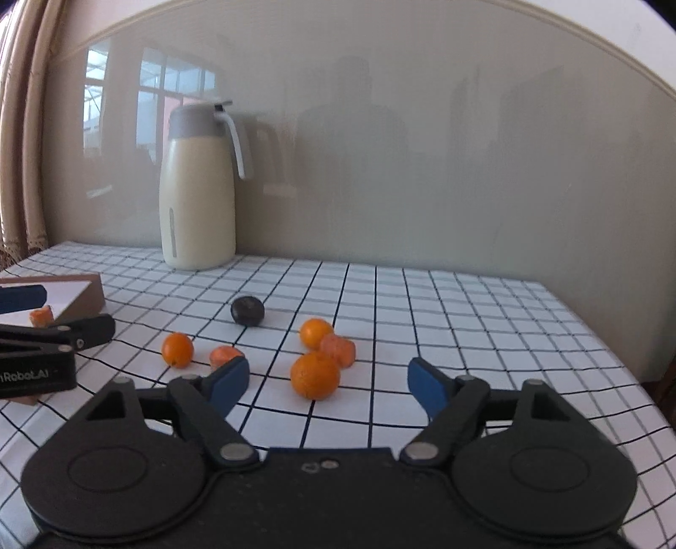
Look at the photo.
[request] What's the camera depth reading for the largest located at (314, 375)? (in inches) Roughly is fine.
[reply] About 9 inches
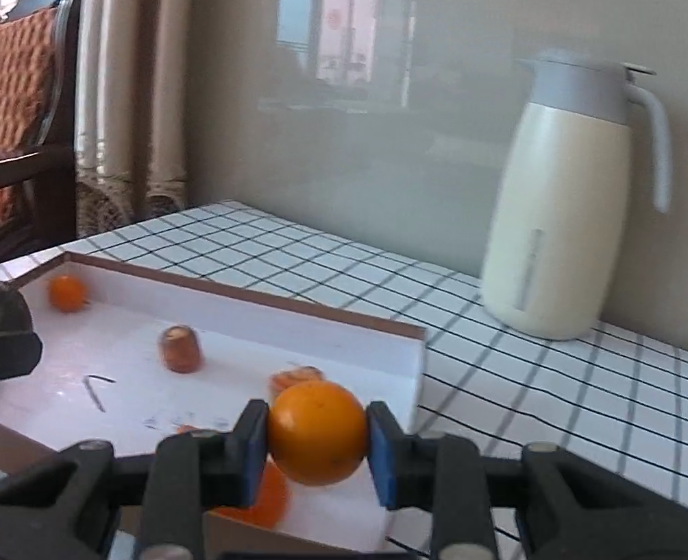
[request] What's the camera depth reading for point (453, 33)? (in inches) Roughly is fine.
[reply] About 21 inches
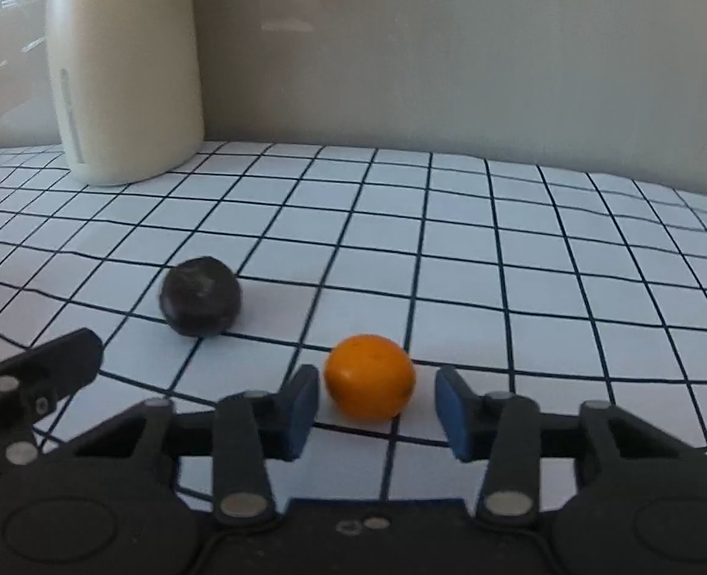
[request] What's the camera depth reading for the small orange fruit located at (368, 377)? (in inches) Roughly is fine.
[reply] About 6 inches
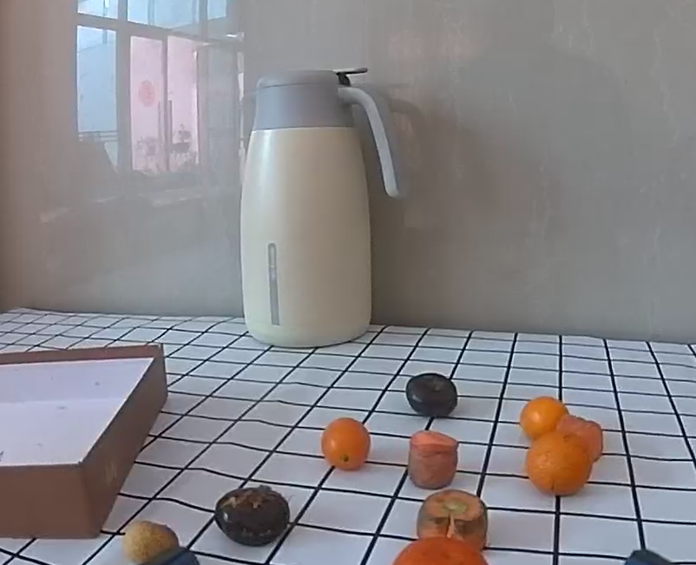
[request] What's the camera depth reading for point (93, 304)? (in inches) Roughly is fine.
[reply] About 33 inches
